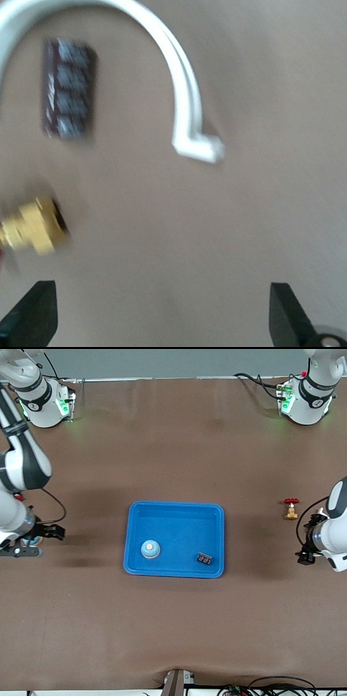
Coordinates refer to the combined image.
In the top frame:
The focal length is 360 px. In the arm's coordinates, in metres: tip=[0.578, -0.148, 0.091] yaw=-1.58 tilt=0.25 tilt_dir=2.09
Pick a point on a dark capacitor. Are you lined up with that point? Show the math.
Dark capacitor: pixel (67, 88)
Spot straight below the gripper: (200, 224)
Offset right in the image ≈ -0.081 m
Offset up in the image ≈ 0.096 m
Image right, in the arm's axes = (cos(yaw), sin(yaw)) = (cos(-1.58), sin(-1.58)) = (-0.009, -1.000)
Image up, in the arm's axes = (-sin(yaw), cos(yaw)) = (1.000, -0.009)
Move = offset right * image right + offset up * image up = -0.081 * (-0.009, -1.000) + 0.096 * (1.000, -0.009) = (0.097, 0.080) m
New position = tip + move = (0.578, -0.148) + (0.097, 0.080) = (0.675, -0.068) m
Length of the move = sqrt(0.097^2 + 0.080^2) = 0.126 m
Lined up (within 0.02 m)? 0.126 >= 0.02, so no
